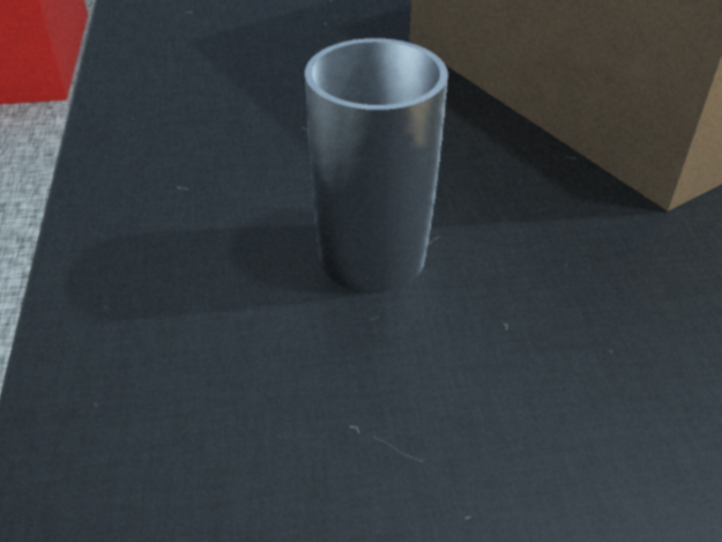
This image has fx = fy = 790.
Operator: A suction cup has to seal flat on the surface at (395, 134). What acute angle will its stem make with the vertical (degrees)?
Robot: 90
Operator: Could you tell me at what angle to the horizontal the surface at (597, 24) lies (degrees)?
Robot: 90
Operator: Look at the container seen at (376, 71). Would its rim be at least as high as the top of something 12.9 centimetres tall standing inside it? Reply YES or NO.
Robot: NO.
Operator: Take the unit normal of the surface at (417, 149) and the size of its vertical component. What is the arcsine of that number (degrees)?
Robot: 0
